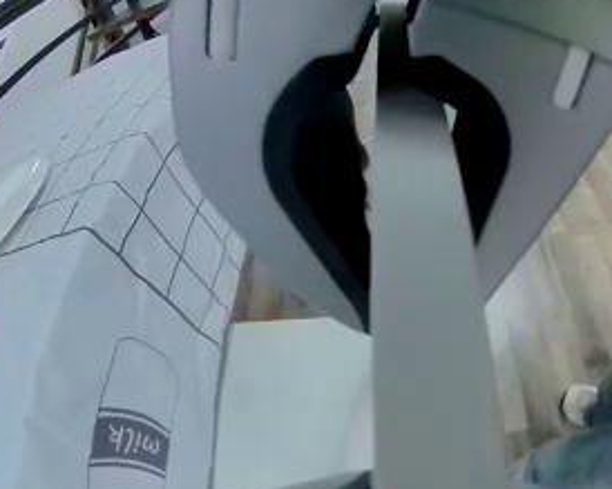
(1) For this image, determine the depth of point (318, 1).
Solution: roughly 0.055 meters
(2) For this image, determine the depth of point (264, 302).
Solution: roughly 1.070 meters
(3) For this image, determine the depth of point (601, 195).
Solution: roughly 0.938 meters
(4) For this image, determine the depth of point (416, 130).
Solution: roughly 0.093 meters
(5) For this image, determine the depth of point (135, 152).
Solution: roughly 0.307 meters
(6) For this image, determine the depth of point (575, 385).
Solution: roughly 0.614 meters
